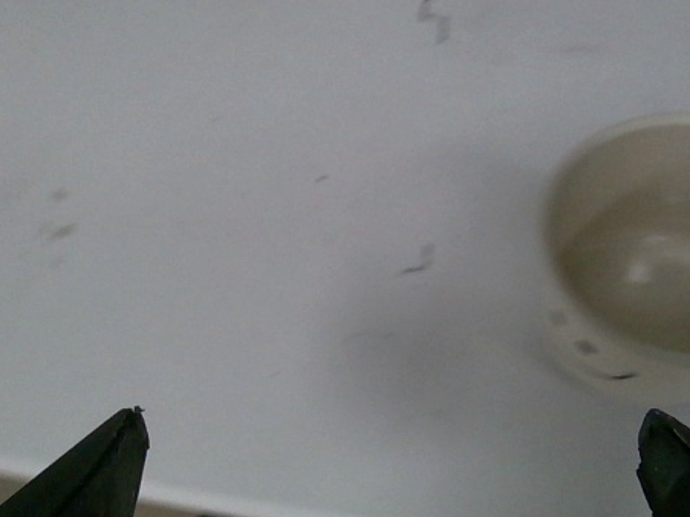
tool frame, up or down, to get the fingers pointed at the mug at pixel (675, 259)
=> It's down.
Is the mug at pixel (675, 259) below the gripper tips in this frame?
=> No.
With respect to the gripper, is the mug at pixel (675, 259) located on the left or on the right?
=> Right, judging by the image.
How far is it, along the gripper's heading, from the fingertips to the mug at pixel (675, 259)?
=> Around 154 mm to go.
